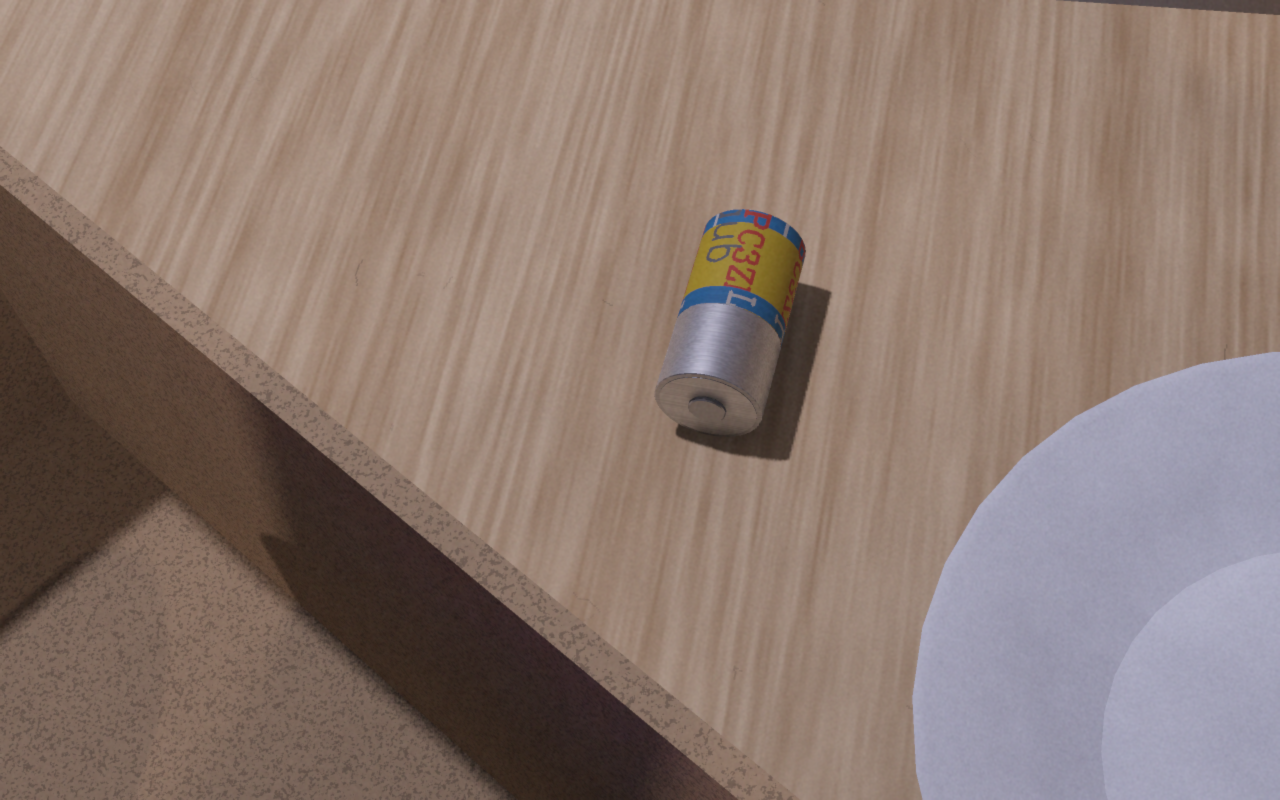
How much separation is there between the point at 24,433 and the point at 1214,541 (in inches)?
11.20

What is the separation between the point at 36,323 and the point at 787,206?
189 mm

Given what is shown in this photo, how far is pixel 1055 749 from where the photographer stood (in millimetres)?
377

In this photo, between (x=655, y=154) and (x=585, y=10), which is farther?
(x=585, y=10)

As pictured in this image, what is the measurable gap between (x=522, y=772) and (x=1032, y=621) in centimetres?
11.3

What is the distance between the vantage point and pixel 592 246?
47.2 cm

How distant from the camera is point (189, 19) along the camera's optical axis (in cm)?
53.3

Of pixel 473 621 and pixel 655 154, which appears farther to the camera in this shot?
pixel 655 154

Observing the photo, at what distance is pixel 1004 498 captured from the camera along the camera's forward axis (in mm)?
393

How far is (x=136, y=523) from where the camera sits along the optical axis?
43.3 centimetres

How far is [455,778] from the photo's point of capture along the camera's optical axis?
0.39 meters

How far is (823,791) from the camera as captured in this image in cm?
38.5

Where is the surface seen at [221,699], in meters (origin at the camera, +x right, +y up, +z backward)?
(-0.093, -0.067, -0.405)

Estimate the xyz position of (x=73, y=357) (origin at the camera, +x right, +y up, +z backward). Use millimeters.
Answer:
(-128, 10, -410)

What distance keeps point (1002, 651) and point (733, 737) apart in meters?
0.06

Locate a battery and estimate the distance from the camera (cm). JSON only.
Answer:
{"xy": [731, 324], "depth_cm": 42.3}

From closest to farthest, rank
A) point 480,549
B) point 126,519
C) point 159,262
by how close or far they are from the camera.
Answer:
point 480,549
point 126,519
point 159,262

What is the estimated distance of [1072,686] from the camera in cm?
38.5
